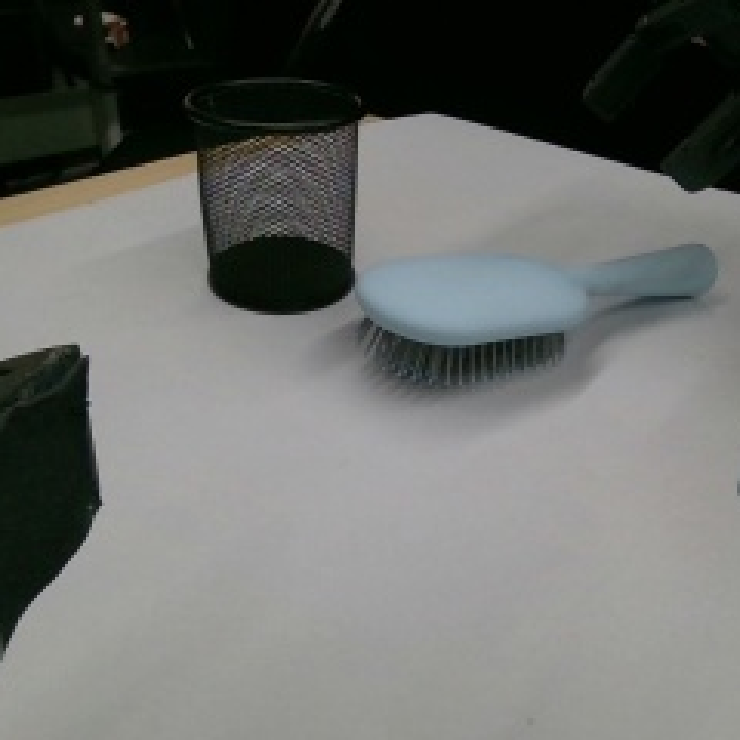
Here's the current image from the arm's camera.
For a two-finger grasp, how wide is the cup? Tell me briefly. For the cup, the width is 7.5 centimetres.
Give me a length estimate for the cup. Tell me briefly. The object referred to as the cup is roughly 13.0 centimetres long.
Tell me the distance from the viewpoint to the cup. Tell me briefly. The camera is separated from the cup by 29.5 centimetres.
